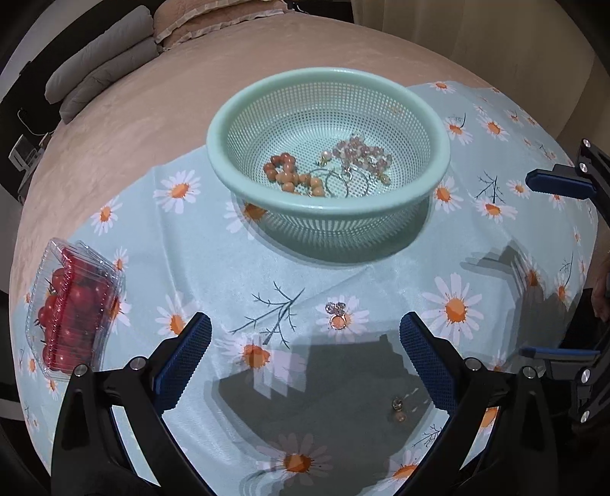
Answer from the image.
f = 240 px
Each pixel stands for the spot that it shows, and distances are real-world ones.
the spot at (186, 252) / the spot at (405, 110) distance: 0.262m.
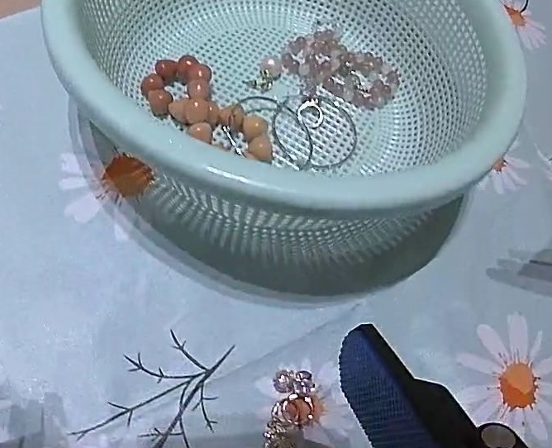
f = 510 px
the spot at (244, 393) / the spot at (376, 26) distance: 0.213m.
